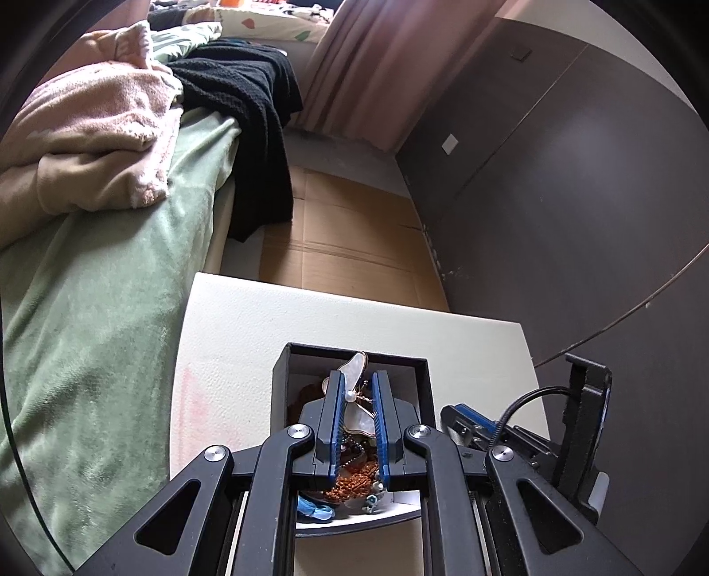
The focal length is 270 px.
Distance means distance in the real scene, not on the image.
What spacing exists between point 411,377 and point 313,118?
1.406 m

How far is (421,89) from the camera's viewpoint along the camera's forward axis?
3.333 ft

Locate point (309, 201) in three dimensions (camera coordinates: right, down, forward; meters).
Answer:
(-0.180, -0.406, 0.976)

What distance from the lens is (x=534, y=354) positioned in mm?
643

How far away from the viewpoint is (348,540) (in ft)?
0.494

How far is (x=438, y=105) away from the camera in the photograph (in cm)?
110.7

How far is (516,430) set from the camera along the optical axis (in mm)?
208

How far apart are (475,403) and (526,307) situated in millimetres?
567

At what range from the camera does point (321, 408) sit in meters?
0.094

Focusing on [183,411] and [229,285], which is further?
[229,285]

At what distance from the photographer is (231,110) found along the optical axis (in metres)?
0.349

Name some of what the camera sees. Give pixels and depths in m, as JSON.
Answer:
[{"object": "black jewelry box", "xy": [284, 368], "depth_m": 0.147}, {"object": "mother-of-pearl butterfly brooch", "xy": [355, 399], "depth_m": 0.119}]

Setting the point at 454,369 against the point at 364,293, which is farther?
the point at 364,293

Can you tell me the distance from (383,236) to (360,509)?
3.265ft

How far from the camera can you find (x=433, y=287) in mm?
1017

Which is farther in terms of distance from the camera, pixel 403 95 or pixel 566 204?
pixel 403 95

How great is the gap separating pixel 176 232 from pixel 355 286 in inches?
26.26

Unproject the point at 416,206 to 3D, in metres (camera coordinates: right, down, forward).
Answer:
(0.295, -0.501, 1.255)
